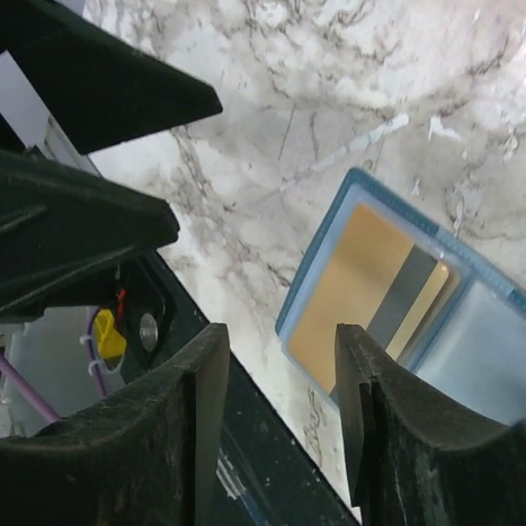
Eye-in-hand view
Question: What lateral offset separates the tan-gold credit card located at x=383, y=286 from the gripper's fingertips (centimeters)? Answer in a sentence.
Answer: The lateral move that lines the hand up with the tan-gold credit card located at x=383, y=286 is 4.0 cm right.

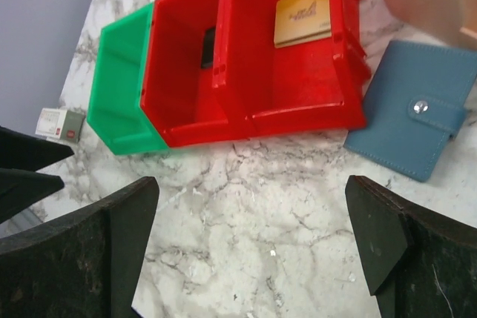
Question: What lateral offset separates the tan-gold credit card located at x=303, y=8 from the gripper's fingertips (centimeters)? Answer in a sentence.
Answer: The lateral move that lines the hand up with the tan-gold credit card located at x=303, y=8 is 4.8 cm right.

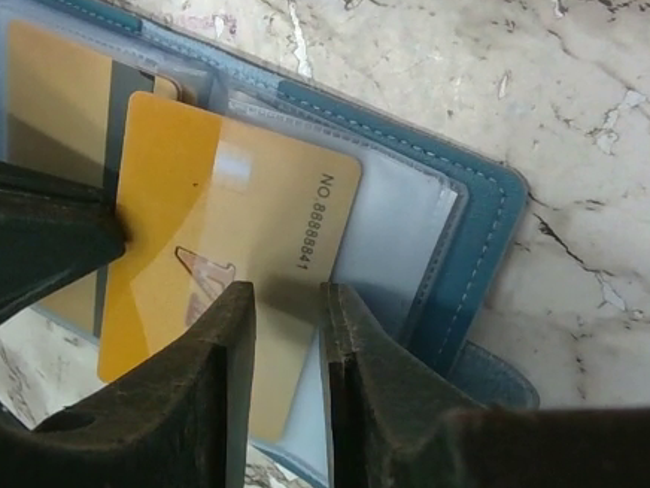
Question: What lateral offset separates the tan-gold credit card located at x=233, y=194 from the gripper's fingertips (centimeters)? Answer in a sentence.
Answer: The lateral move that lines the hand up with the tan-gold credit card located at x=233, y=194 is 1.3 cm left.

